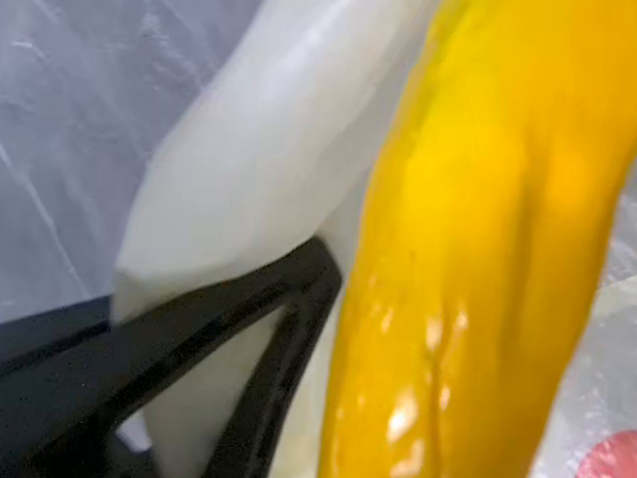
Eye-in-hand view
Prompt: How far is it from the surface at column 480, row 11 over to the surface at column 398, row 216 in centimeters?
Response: 2.1

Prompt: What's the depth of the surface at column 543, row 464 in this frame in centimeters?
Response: 20.7

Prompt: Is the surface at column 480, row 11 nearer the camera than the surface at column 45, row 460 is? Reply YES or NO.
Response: YES

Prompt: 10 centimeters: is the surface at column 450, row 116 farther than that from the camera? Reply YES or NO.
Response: NO

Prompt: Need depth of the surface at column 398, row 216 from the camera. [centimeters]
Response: 6.6

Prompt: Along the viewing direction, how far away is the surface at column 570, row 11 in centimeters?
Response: 6.0

